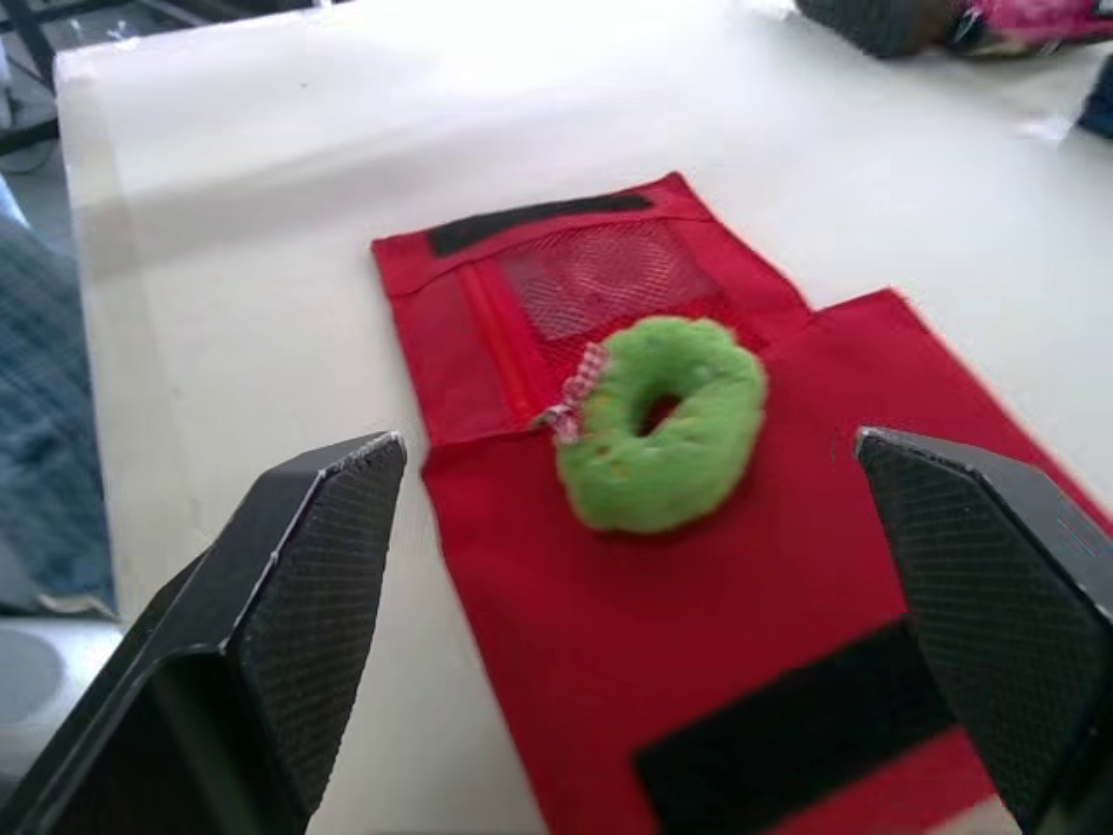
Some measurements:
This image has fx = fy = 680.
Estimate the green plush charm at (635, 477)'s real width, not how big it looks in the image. 5.3 cm
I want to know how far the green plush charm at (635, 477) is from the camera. 19.5 cm
